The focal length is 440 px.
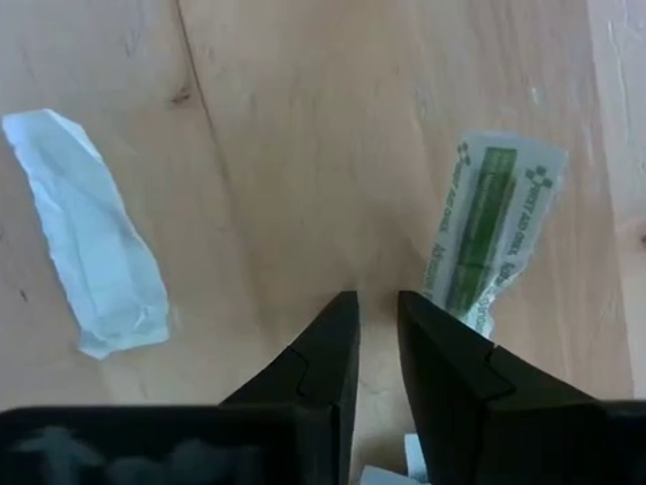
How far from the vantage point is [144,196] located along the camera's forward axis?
0.325 ft

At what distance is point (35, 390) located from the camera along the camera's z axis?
109mm

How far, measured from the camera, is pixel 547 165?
96 mm

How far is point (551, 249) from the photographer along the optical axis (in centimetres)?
10.7

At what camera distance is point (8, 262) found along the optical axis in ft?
0.332

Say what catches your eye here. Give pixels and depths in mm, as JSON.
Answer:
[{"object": "green-striped sachet", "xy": [494, 222], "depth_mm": 100}, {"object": "white sachet", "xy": [89, 243], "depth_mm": 99}]

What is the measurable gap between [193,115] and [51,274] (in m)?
0.049

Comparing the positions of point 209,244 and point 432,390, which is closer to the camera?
point 432,390

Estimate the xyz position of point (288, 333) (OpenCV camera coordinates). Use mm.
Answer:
(-8, 22, 108)

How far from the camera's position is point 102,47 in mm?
92

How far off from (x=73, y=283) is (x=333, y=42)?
7.9cm

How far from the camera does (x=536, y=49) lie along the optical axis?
0.096 meters

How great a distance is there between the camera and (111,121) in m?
0.095

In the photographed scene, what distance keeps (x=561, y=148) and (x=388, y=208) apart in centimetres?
4.4

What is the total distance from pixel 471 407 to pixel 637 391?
0.090 m

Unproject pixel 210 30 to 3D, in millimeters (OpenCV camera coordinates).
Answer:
(-23, -44, 92)
